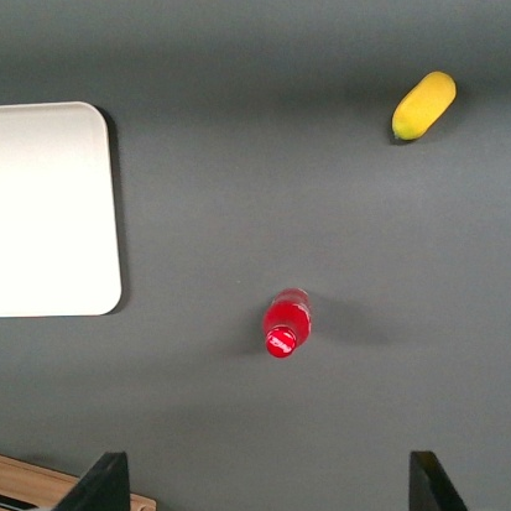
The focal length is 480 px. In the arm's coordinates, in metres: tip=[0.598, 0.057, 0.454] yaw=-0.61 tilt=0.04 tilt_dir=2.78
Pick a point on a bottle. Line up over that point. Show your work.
Bottle: pixel (288, 322)
Going straight down, the gripper lands at: (302, 287)
Error right in the image ≈ -0.009 m
Error up in the image ≈ -0.015 m
Image right, in the arm's axes = (cos(yaw), sin(yaw)) = (cos(-0.61), sin(-0.61)) = (0.820, -0.573)
Image up, in the arm's axes = (-sin(yaw), cos(yaw)) = (0.573, 0.820)
Move = error right · image right + error up · image up = -0.009 · (0.820, -0.573) + (-0.015) · (0.573, 0.820) = (-0.016, -0.007) m
Goal = tip + move = (0.598, 0.057) + (-0.016, -0.007) = (0.582, 0.050) m
Length of the move = √((-0.016)² + (-0.007)²) = 0.017 m
Lined up before the move (within 0.02 m)? 0.017 < 0.02, so yes
